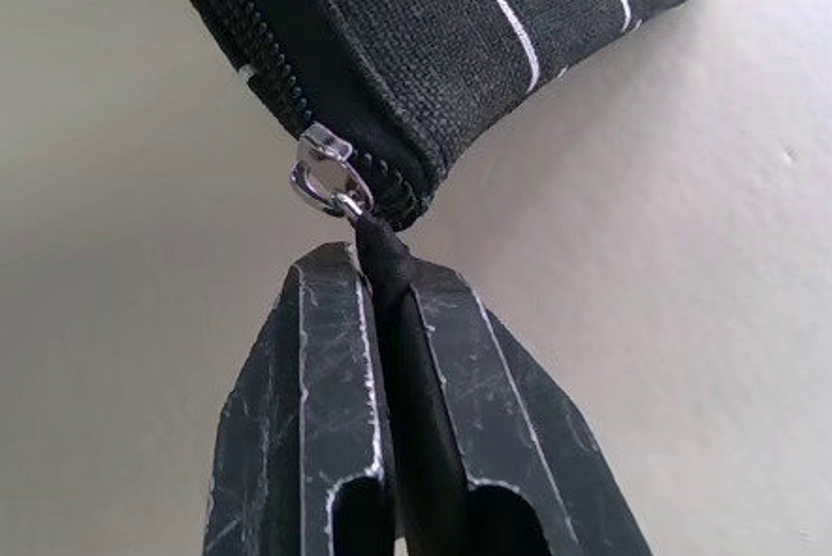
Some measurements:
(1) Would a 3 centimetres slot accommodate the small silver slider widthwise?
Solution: yes
